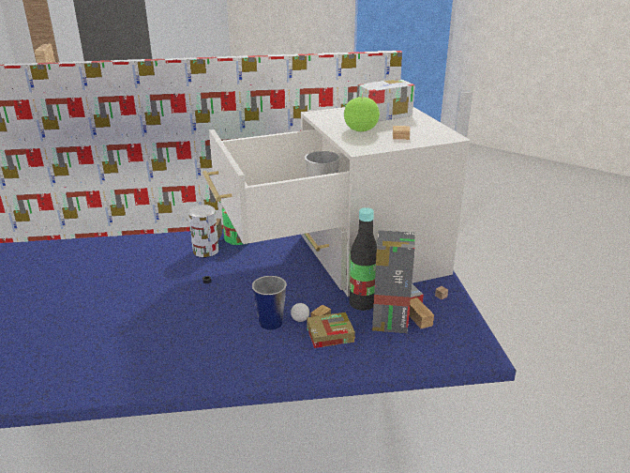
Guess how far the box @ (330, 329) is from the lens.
1.2 metres
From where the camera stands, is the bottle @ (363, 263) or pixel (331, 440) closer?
the bottle @ (363, 263)
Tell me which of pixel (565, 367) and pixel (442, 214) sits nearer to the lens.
pixel (442, 214)
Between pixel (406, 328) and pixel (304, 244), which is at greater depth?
pixel (304, 244)
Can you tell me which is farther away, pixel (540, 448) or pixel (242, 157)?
pixel (540, 448)
